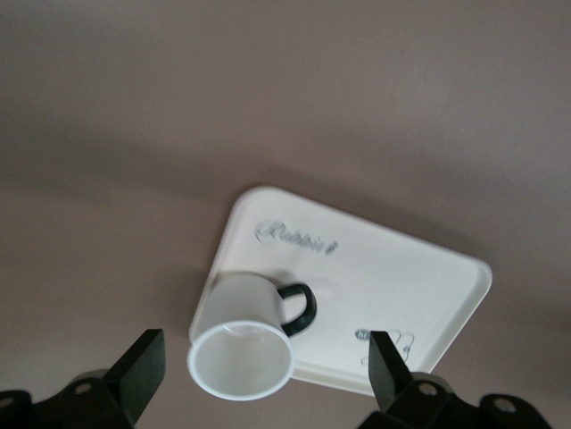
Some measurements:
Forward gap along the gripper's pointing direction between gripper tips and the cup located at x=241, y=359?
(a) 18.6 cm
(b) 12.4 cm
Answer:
a
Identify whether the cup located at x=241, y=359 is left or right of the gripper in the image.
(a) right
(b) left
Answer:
b
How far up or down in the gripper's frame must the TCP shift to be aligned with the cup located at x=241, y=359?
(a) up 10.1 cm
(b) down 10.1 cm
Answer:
b
